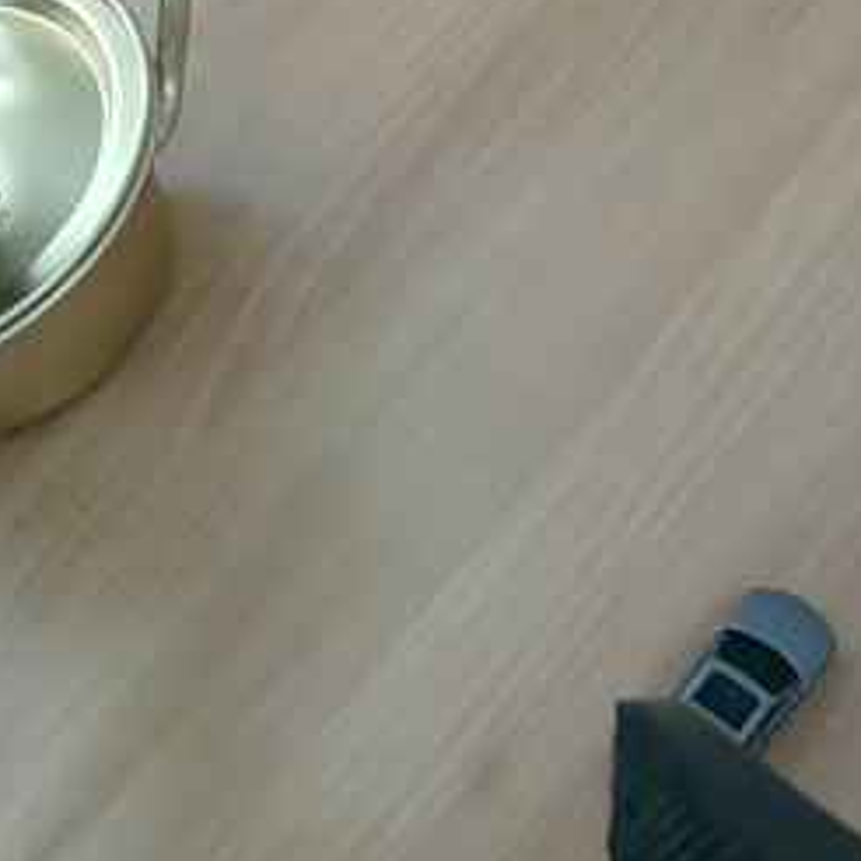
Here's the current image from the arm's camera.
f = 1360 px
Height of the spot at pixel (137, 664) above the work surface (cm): 0
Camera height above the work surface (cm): 36
